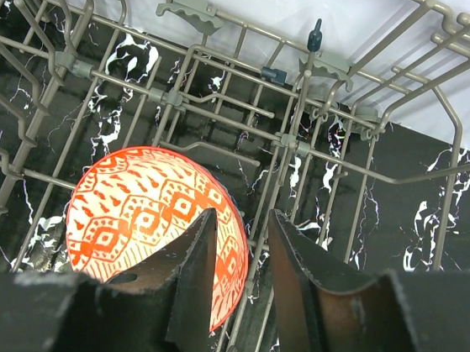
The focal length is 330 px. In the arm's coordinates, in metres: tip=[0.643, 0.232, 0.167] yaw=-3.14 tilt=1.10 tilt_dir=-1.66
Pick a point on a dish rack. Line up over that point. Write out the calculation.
Dish rack: pixel (466, 35)
Where the gripper would land: (212, 231)
Offset right in the picture ~ 0.134 m
Offset up in the picture ~ 0.107 m
Picture right, in the arm's axes = (cos(yaw), sin(yaw)) = (cos(-3.14), sin(-3.14)) = (-1.000, -0.002)
Picture up, in the arm's axes = (-sin(yaw), cos(yaw)) = (0.002, -1.000)
Move = offset right * picture right + offset up * picture up = 0.134 * (-1.000, -0.002) + 0.107 * (0.002, -1.000) = (-0.134, -0.107) m
Target = tip + move = (0.643, 0.232) + (-0.134, -0.107) = (0.509, 0.125) m
Distance to move = sqrt((-0.134)**2 + (-0.107)**2) = 0.171 m
Lined up already (within 0.02 m)? 0.171 >= 0.02, so no
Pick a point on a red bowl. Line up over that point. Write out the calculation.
Red bowl: pixel (120, 211)
Where the gripper would land: (212, 231)
Offset right in the picture ~ -0.060 m
Offset up in the picture ~ 0.006 m
Picture right, in the arm's axes = (cos(yaw), sin(yaw)) = (cos(-3.14), sin(-3.14)) = (-1.000, -0.002)
Picture up, in the arm's axes = (-sin(yaw), cos(yaw)) = (0.002, -1.000)
Move = offset right * picture right + offset up * picture up = -0.060 * (-1.000, -0.002) + 0.006 * (0.002, -1.000) = (0.060, -0.006) m
Target = tip + move = (0.643, 0.232) + (0.060, -0.006) = (0.703, 0.226) m
Distance to move = sqrt(0.060**2 + (-0.006)**2) = 0.060 m
Lined up already (within 0.02 m)? 0.060 >= 0.02, so no
